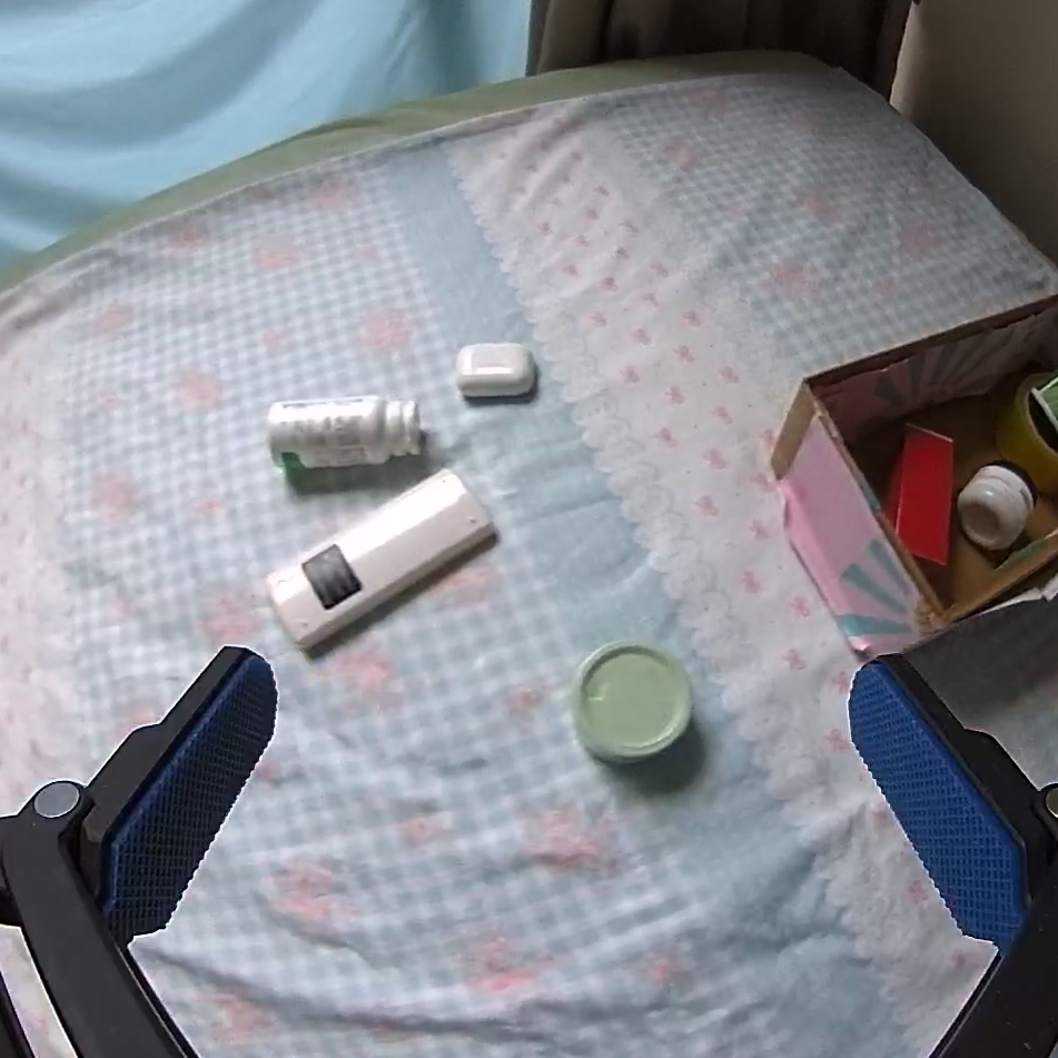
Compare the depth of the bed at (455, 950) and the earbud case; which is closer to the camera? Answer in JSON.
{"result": "bed"}

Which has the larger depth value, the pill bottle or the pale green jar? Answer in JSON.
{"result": "pill bottle"}

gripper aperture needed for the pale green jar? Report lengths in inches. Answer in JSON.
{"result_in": 2.6}

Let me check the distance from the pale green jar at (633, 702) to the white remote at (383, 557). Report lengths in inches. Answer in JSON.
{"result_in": 7.2}

